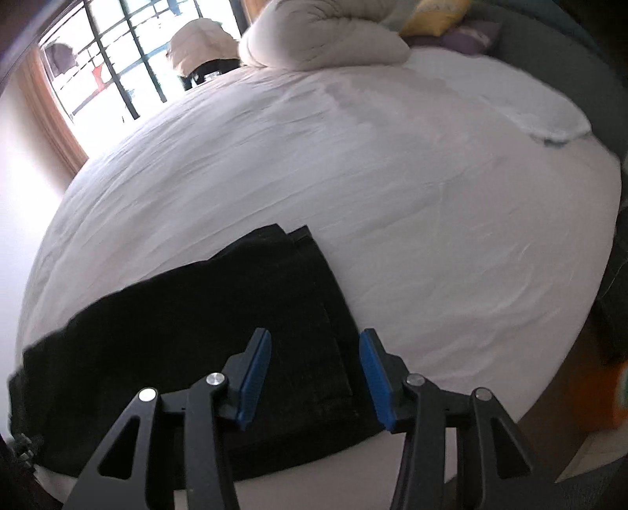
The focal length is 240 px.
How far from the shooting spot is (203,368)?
193mm

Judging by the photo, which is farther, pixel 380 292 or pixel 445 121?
pixel 445 121

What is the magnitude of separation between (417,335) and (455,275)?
2.93 inches

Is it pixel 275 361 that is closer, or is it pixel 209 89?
pixel 275 361

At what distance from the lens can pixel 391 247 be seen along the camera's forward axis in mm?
237

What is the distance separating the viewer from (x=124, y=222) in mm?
352

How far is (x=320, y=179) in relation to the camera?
12.13 inches

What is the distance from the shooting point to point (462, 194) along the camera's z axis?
0.26 metres

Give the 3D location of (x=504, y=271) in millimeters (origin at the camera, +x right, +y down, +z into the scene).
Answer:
(201, -1, 201)

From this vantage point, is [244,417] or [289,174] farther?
[289,174]

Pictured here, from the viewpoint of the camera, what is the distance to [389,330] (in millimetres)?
195

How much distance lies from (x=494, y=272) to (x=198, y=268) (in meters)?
0.31

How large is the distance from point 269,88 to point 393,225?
677mm

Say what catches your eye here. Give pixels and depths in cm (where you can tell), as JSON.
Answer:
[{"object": "bunched duvet", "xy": [322, 39]}, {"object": "white bed", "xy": [392, 188], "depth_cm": 28.1}]

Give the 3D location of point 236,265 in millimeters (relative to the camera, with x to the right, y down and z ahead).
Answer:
(-77, -7, 235)

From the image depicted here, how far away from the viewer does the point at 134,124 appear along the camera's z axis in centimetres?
91.6

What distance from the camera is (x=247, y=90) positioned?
0.64 meters

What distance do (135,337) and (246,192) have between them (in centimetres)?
23.5
